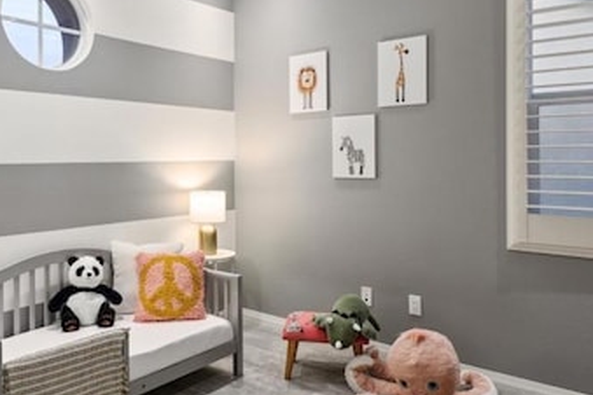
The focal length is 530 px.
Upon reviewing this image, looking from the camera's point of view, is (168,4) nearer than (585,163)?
No

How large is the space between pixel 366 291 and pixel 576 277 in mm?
1222

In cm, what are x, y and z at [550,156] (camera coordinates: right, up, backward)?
(132, 23, -300)

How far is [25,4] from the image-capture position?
284cm

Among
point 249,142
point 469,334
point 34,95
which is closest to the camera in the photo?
point 34,95

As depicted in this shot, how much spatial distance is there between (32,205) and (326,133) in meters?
2.01

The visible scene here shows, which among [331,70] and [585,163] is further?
[331,70]

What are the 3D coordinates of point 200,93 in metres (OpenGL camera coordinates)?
(-0.74, 0.79, -3.94)

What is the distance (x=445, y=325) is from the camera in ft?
11.2

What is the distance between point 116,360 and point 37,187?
1.15 meters

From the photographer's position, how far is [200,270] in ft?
10.3

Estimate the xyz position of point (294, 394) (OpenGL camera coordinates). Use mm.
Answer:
(-25, -1069, -3012)

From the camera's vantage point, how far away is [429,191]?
3.41 m

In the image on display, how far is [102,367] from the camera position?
2320 millimetres

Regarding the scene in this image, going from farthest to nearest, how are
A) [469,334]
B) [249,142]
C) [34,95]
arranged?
[249,142], [469,334], [34,95]

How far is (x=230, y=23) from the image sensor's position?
164 inches

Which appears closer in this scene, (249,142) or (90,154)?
(90,154)

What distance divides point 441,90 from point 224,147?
1.71 metres

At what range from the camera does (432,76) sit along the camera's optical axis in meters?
3.34

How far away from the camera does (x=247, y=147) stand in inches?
166

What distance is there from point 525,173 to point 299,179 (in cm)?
151

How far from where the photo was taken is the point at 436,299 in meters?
3.44

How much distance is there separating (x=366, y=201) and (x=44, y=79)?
85.6 inches
